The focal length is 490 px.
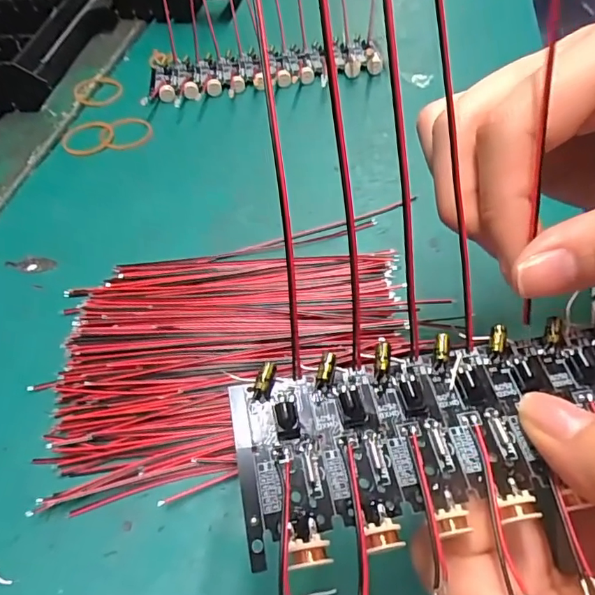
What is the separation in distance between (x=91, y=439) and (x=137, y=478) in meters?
0.024

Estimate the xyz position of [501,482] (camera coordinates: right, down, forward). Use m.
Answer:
(0.047, 0.043, 0.113)

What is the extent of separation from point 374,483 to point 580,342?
71mm

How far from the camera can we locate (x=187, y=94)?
32.7 cm

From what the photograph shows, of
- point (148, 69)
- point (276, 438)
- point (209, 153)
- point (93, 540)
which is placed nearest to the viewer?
point (276, 438)

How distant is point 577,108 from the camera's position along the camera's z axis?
0.398 feet

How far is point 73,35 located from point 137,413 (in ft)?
1.007

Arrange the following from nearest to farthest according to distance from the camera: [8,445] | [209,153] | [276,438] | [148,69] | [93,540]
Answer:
[276,438] < [93,540] < [8,445] < [209,153] < [148,69]

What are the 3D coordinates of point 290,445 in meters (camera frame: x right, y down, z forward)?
(-0.002, 0.035, 0.116)

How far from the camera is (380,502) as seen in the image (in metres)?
0.109

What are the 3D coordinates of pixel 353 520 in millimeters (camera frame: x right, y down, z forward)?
(12, 49, 107)

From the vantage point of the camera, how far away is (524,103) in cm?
12.3

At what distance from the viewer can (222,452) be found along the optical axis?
0.586 ft

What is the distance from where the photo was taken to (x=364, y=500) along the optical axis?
0.110 m

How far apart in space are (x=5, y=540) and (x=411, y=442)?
0.145 metres

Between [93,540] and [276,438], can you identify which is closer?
[276,438]

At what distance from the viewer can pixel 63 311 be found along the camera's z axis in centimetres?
22.5

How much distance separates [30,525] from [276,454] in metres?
0.112

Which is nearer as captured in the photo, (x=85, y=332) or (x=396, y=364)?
(x=396, y=364)

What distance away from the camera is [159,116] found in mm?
319

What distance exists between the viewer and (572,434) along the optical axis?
0.109 metres

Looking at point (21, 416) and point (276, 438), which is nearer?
point (276, 438)

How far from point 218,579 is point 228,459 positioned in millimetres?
38
